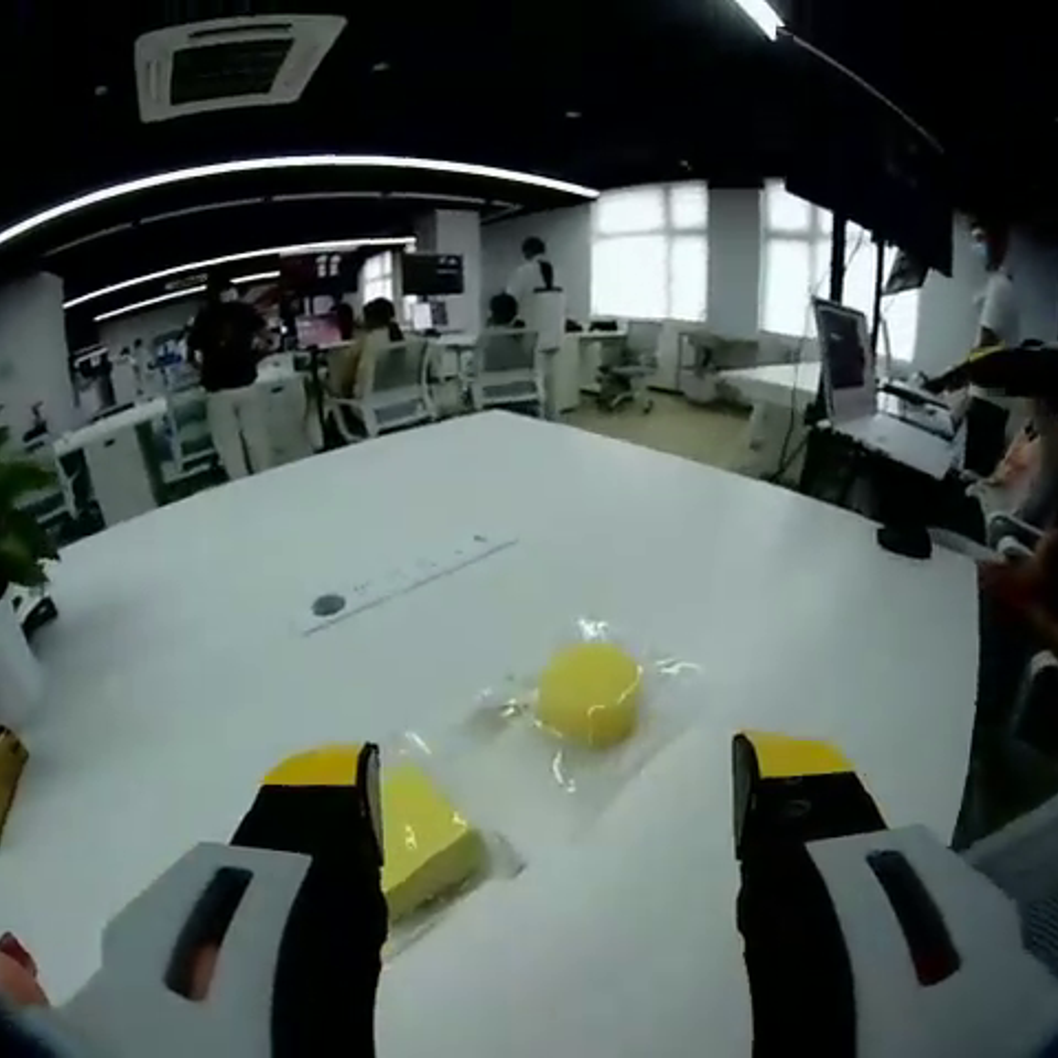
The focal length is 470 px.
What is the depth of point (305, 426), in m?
2.76
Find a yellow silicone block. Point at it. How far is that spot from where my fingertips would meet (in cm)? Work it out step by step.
Where the fingertips would meet: at (547, 709), depth ≈ 12.4 cm
Yellow silicone block: at (587, 693), depth ≈ 31.2 cm
Ahead = object depth - fingertip depth = 31.2 - 12.4 = 18.8 cm
Right of the fingertips ≈ 2.4 cm
Down from the fingertips ≈ 6.4 cm
Distance = √(ahead² + right² + down²) = √(18.8² + 2.4² + 6.4²) = 20.0 cm
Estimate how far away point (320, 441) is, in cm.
300.5
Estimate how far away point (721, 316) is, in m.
4.51
